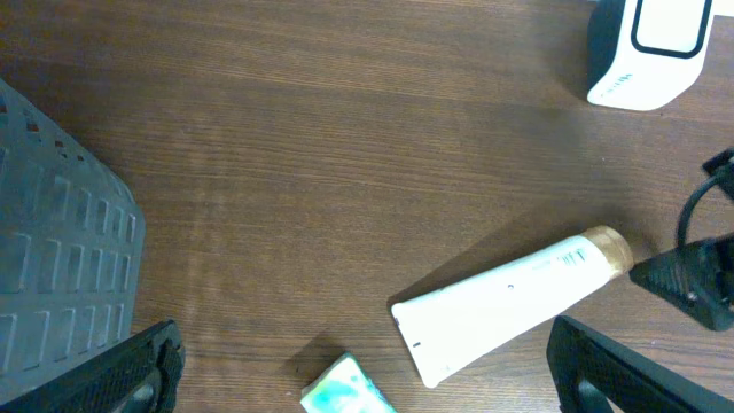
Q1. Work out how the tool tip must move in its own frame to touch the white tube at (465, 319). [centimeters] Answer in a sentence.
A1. Move the gripper 8.6 cm right, 16.5 cm down and 18.5 cm forward.

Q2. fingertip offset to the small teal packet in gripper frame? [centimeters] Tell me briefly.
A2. I'd say 2.1 cm left, 19.2 cm down and 13.2 cm forward.

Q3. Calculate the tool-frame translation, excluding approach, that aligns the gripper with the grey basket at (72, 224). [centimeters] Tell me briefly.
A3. Go 17.2 cm left and 3.1 cm down.

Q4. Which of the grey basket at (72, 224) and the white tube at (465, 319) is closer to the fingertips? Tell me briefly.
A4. Nearer: the grey basket

